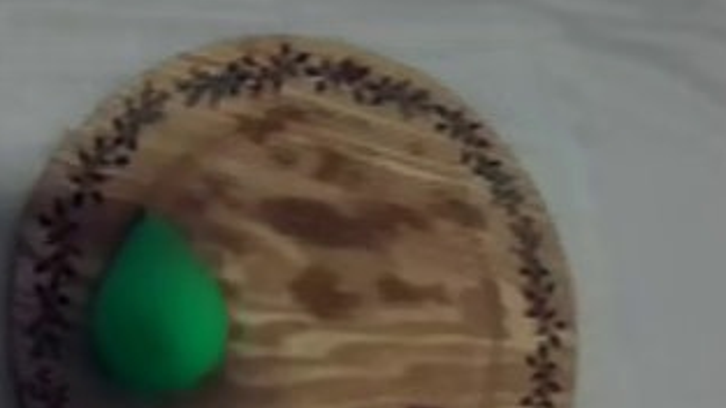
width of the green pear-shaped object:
2.3 inches
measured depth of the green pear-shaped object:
14.4 inches
